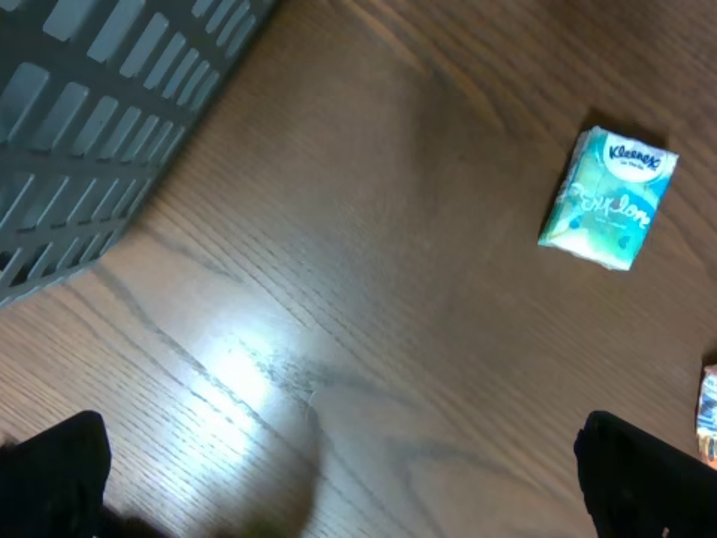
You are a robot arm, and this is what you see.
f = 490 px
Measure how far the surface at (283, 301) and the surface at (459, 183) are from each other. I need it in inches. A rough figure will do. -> 6in
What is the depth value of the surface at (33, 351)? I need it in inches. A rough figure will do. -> 13in
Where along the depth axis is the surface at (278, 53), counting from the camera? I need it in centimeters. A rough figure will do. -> 31cm
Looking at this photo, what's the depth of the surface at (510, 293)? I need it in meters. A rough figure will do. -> 0.33m
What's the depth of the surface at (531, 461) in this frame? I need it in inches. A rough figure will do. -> 13in
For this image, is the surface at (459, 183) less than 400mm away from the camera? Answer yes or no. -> Yes
